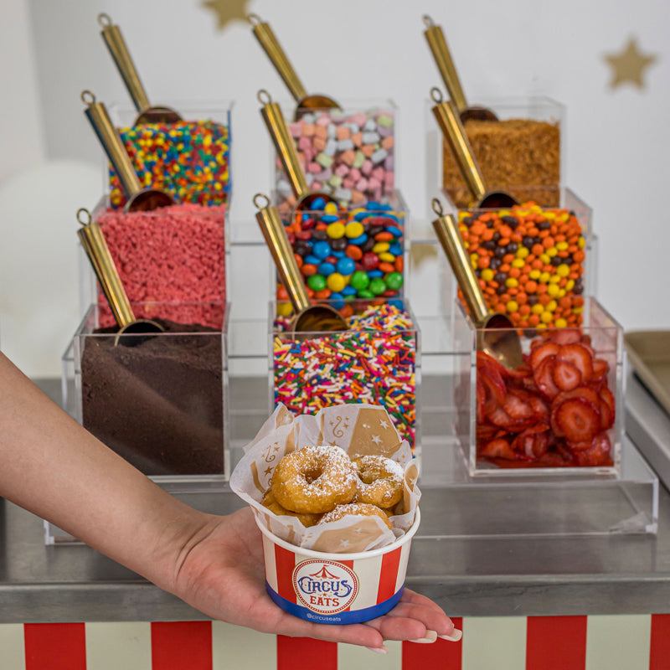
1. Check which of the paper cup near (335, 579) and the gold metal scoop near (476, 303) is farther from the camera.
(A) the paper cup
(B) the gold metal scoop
B
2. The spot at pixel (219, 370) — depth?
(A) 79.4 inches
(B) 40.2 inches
B
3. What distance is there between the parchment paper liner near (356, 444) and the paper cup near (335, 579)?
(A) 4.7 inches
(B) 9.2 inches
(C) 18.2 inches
A
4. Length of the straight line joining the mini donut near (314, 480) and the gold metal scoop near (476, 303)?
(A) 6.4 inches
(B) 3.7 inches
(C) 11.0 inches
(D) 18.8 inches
C
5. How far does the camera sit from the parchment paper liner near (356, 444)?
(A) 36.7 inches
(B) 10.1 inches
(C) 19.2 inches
A
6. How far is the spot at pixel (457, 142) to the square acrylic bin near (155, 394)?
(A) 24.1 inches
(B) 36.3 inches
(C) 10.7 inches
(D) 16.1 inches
D
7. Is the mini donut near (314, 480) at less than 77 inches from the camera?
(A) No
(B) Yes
B
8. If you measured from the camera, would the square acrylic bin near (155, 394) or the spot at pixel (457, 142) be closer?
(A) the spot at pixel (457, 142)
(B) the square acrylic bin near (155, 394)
B
